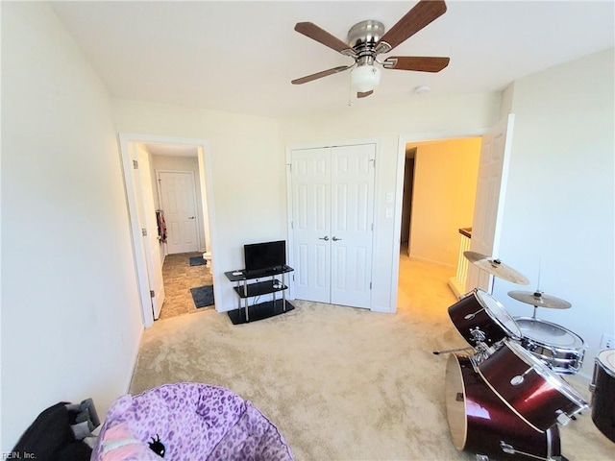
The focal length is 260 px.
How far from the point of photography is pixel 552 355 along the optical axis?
1595 mm

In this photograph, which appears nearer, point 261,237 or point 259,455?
point 259,455

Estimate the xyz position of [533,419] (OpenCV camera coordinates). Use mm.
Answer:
(1015, 847, 1160)

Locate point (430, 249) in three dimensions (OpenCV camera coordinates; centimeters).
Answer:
(246, 38, 520)

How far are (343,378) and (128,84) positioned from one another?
9.94ft

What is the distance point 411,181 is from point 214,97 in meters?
4.97

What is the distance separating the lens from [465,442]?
4.48 ft

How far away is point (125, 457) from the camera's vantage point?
73 cm

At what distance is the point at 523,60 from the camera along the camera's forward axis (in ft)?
6.29

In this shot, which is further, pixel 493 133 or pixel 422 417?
pixel 493 133

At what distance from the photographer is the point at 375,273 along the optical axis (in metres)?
3.15

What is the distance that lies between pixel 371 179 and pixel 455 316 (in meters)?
1.70

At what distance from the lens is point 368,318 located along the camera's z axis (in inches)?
119

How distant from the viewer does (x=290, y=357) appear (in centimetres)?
234

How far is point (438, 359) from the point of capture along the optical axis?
2264mm

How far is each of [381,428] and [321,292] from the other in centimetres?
188

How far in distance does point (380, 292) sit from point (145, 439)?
2.67 meters

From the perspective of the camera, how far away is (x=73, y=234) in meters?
1.36

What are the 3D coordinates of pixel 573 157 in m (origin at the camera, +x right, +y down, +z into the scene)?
(2.04, -0.56, 1.98)

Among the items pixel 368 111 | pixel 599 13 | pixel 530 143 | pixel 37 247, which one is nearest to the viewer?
pixel 37 247

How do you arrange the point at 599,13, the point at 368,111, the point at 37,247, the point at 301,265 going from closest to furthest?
the point at 37,247, the point at 599,13, the point at 368,111, the point at 301,265

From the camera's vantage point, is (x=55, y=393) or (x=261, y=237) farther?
(x=261, y=237)

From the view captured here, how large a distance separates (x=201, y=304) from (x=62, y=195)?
2431 millimetres
